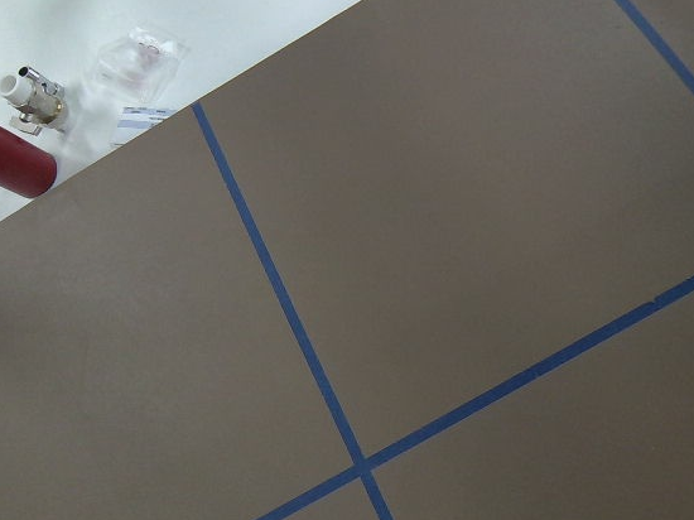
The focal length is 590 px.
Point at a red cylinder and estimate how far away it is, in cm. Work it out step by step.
Pixel: (22, 167)
Opposite edges: (7, 190), (30, 143)
Size in pixels = √((30 − 7)² + (190 − 143)²) = 52 px
Physical size ≈ 6.1 cm
Distance = focal length × physical size ÷ size in pixels = 590 × 6.1 ÷ 52 = 69.2 cm
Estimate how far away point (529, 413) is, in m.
0.46
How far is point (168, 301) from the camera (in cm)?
55.6
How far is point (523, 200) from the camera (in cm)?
50.7
